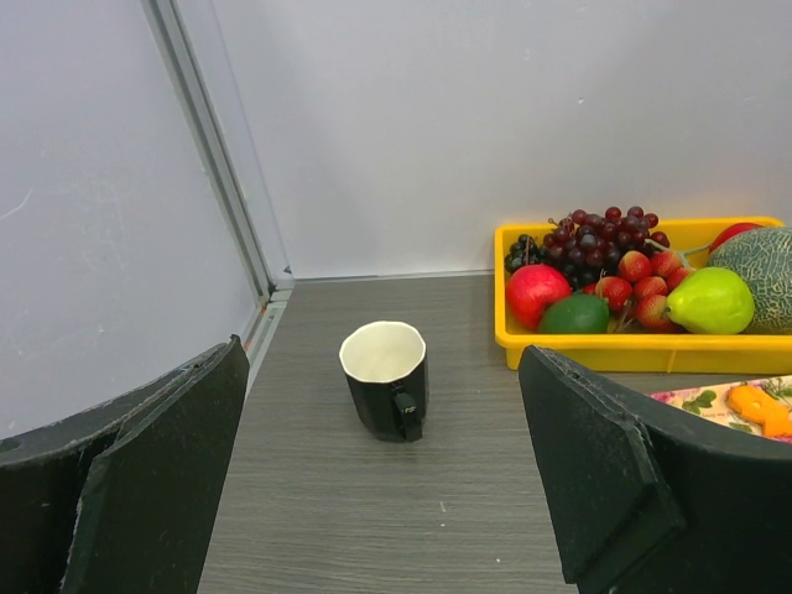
tool tip to the black cup, distance please
a: 0.171 meters
b: 0.360 meters
=> b
